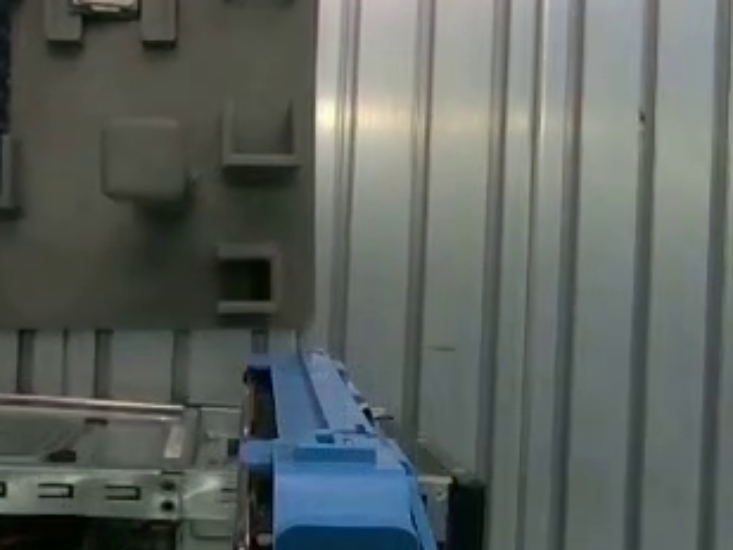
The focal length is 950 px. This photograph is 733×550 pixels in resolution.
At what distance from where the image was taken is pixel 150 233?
1.540 feet

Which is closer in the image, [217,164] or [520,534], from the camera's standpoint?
[217,164]

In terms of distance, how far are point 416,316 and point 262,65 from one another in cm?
15.2

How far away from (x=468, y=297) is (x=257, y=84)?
0.15 meters

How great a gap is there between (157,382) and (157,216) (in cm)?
8.5

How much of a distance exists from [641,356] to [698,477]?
71mm

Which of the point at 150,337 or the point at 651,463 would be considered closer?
the point at 150,337

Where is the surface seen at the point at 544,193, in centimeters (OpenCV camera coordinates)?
(9.2, -4.3, 50.7)

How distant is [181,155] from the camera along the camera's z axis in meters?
0.34

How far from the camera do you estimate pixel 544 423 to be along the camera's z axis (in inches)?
19.97

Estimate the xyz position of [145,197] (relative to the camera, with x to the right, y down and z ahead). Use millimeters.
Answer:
(-80, -28, 335)

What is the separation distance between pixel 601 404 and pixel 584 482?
4.2 cm

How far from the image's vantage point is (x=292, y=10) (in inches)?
18.96

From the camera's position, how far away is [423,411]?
0.50m

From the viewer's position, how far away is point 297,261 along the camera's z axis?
48.4 cm

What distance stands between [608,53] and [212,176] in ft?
0.72

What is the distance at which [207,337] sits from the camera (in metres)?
0.48

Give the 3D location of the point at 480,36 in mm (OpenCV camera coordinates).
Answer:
(59, -126, 503)

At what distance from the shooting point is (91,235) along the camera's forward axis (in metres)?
0.47

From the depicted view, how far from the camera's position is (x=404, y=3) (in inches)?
19.59
